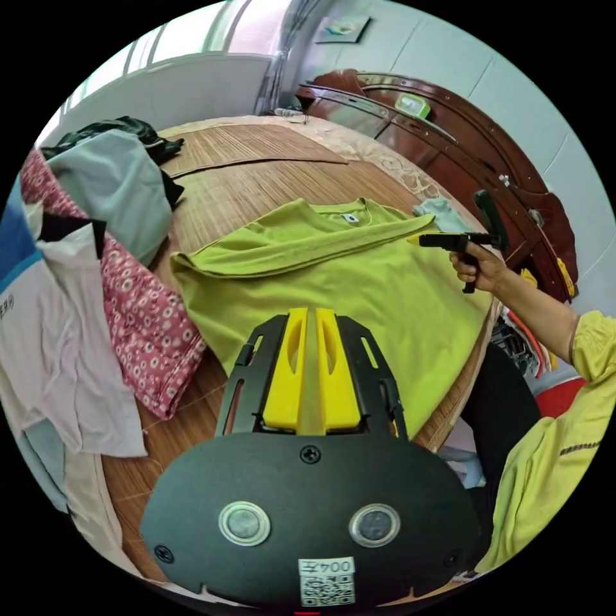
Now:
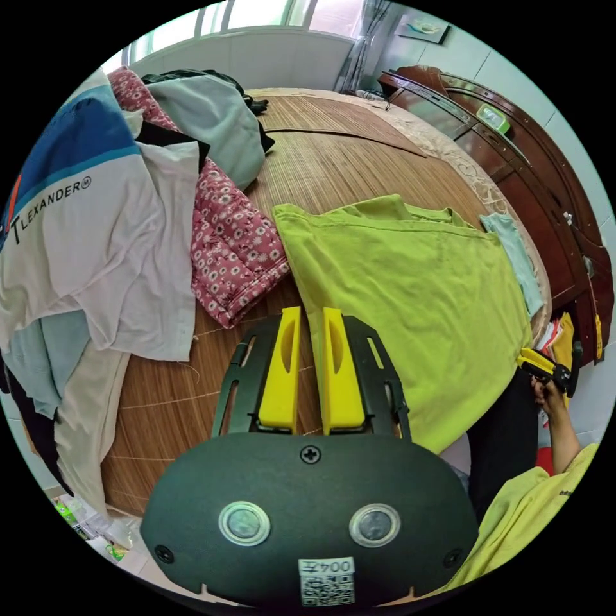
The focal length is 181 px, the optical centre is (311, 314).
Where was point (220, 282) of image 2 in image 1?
[144, 377]
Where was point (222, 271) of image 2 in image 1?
[143, 366]
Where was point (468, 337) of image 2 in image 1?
[424, 344]
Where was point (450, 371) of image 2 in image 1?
[413, 388]
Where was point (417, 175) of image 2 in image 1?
[338, 185]
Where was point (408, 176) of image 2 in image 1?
[329, 190]
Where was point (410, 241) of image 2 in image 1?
[339, 264]
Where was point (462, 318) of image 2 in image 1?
[413, 327]
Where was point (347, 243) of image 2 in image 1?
[267, 291]
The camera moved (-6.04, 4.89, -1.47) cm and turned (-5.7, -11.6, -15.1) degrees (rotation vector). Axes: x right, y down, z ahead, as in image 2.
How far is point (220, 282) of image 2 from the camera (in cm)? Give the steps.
Same point in image 1: (144, 377)
Lens distortion: too large to triangulate
Estimated depth: about 20.9 cm
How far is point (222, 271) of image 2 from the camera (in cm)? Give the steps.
Same point in image 1: (143, 366)
Lens distortion: too large to triangulate
Estimated depth: about 21.0 cm
